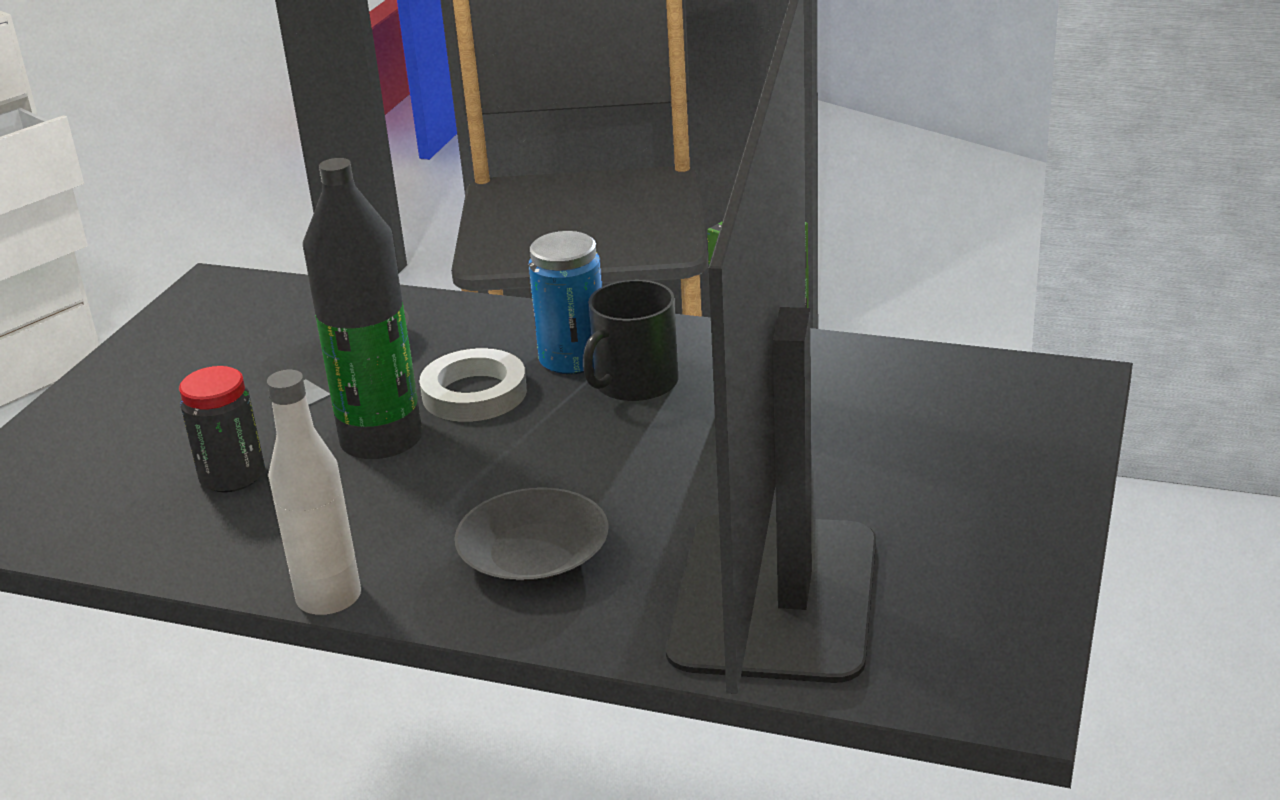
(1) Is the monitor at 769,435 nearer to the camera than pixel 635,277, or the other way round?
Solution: the monitor at 769,435
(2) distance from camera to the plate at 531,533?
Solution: 1.55m
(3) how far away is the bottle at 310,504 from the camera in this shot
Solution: 1.41m
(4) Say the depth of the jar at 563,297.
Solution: 1.75m
